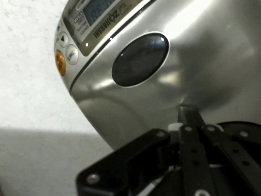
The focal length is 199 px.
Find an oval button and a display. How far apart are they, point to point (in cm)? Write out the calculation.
Oval button: at (140, 60), depth: about 16.6 cm
Display: at (98, 12), depth: about 18.0 cm
Gap in the image plane: about 6.0 cm
Depth gap = 18.0 - 16.6 = 1.4 cm
Distance = sqrt(gap in the image plane^2 + depth gap^2) = sqrt(6.0^2 + 1.4^2) = 6.2 cm
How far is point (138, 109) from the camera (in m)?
0.182
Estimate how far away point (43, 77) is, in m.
0.407
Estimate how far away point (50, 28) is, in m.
0.360
